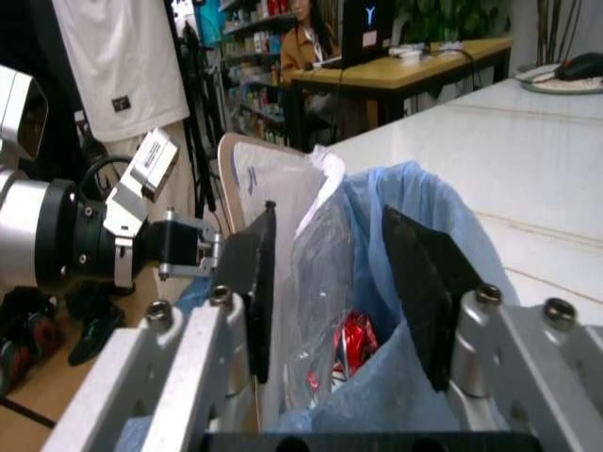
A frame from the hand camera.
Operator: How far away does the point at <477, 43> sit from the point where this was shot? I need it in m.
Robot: The depth is 1.561 m.
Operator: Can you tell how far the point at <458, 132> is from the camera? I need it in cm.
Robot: 59.4 cm from the camera.
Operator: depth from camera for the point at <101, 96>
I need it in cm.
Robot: 89.7 cm, roughly.
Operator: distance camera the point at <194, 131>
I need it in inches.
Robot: It's about 44.7 in away.
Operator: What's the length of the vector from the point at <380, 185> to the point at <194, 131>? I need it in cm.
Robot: roughly 102.8 cm
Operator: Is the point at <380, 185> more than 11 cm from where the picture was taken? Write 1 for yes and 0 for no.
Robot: 1
